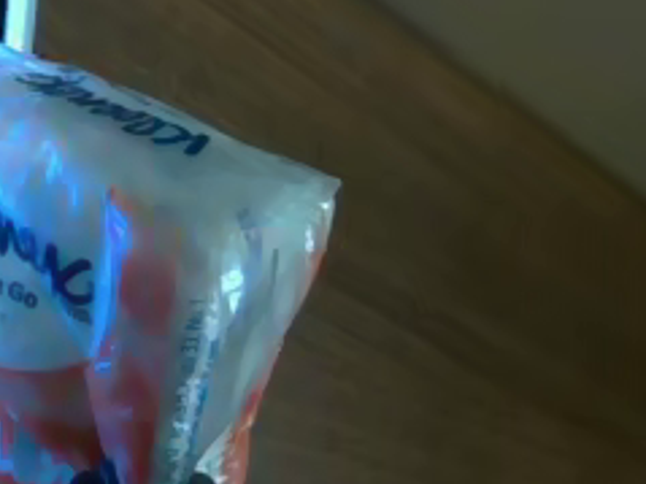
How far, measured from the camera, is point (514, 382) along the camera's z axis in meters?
0.425

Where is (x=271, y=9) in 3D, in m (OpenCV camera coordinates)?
(-0.019, -0.082, 0.306)

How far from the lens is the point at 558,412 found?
0.455 metres

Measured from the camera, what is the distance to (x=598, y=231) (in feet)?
1.630

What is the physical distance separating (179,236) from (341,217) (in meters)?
0.251

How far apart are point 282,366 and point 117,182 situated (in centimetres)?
22.4

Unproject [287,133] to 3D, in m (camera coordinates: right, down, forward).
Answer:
(-0.013, -0.038, 0.311)

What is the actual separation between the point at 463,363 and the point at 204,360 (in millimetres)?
317

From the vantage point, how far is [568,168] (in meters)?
0.473

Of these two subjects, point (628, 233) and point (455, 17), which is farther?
point (628, 233)

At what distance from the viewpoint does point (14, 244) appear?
92 mm

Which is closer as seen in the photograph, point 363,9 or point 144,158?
point 144,158

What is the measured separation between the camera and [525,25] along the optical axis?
361 mm

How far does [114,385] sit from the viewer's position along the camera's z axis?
88 mm

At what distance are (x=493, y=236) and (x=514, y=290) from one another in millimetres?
30

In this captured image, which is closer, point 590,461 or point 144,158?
point 144,158

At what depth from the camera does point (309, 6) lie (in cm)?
32.2
